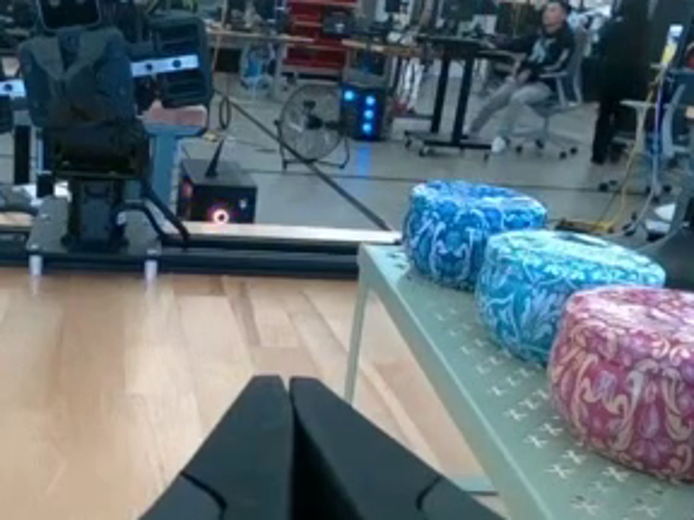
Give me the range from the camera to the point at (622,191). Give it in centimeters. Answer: 508.9 cm
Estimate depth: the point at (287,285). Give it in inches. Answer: 29.6 in
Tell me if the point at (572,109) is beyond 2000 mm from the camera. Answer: Yep
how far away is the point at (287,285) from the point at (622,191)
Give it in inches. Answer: 184.2 in
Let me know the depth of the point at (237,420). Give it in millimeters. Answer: 88 mm
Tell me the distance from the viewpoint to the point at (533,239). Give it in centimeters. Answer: 31.4 cm
